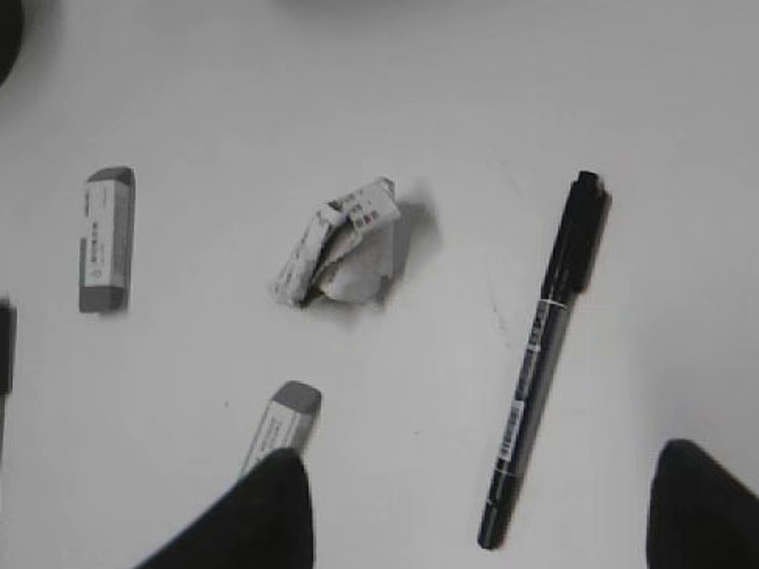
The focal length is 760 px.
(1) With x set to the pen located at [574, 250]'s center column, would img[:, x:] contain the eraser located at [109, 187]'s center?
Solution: No.
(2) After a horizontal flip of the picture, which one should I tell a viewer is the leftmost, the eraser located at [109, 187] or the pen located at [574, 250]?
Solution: The pen.
